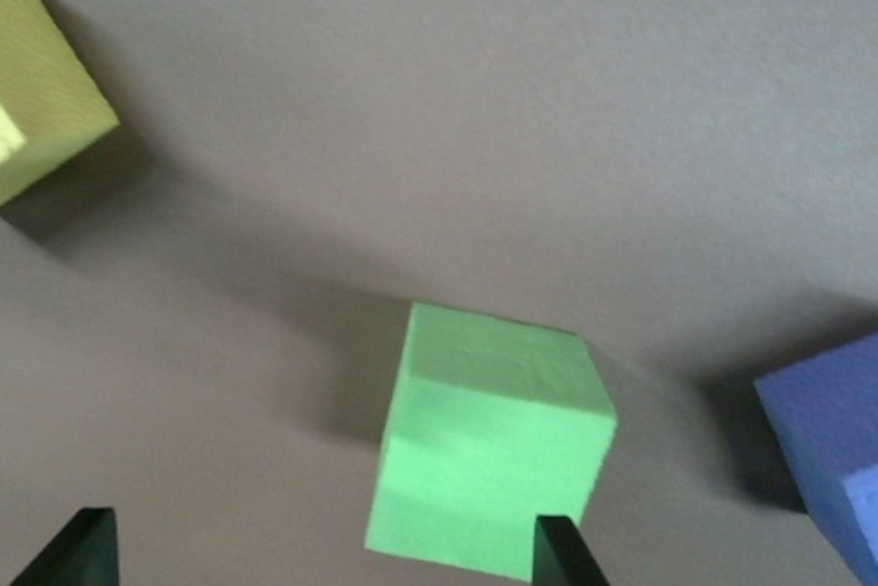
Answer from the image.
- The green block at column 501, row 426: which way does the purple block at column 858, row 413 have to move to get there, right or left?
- left
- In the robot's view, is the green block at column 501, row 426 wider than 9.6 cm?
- no
